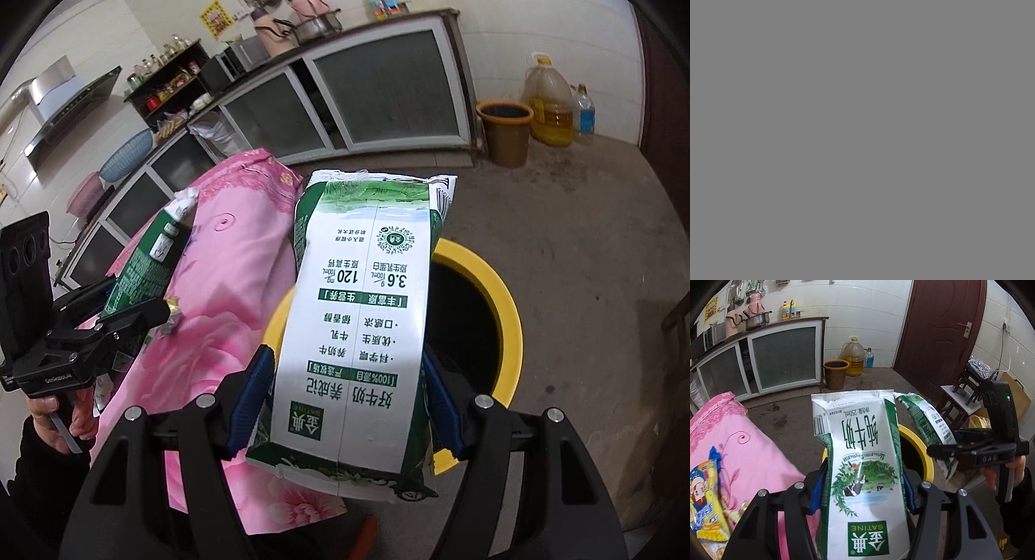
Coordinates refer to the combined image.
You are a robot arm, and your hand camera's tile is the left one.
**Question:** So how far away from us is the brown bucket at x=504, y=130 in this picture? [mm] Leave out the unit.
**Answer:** 812

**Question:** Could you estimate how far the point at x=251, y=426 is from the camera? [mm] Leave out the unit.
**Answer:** 78

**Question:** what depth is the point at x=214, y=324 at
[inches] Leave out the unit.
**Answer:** 10.8

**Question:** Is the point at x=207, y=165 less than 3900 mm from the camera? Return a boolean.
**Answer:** True

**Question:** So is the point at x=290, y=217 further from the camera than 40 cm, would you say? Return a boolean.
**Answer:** True

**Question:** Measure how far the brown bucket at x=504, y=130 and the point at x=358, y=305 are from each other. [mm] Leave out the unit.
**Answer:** 1150

